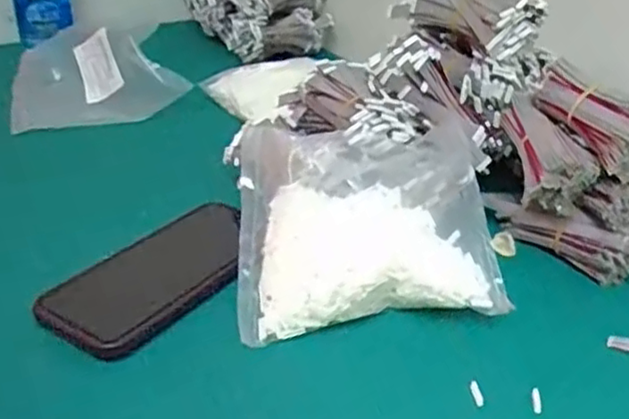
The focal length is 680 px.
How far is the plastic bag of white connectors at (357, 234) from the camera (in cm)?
47.1
